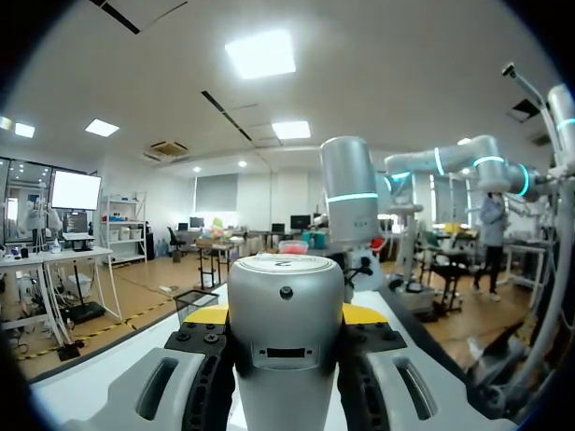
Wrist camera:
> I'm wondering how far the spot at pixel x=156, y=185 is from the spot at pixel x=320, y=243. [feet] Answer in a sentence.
Between the spot at pixel x=320, y=243 and the spot at pixel x=156, y=185, the distance is 15.6 ft.
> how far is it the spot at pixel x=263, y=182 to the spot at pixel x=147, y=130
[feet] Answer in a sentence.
A straight line from the spot at pixel x=263, y=182 to the spot at pixel x=147, y=130 would be 10.4 ft long.
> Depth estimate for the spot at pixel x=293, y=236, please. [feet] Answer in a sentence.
The spot at pixel x=293, y=236 appears at a camera distance of 15.0 ft.
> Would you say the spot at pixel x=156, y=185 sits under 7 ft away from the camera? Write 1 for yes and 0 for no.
0
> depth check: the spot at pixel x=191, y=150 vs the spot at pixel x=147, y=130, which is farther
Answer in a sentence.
Between the spot at pixel x=191, y=150 and the spot at pixel x=147, y=130, the greater distance from the camera belongs to the spot at pixel x=191, y=150.
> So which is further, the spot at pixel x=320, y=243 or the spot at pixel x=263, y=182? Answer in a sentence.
Between the spot at pixel x=320, y=243 and the spot at pixel x=263, y=182, the greater distance from the camera belongs to the spot at pixel x=263, y=182.
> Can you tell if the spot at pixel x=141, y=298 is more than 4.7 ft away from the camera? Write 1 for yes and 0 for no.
1
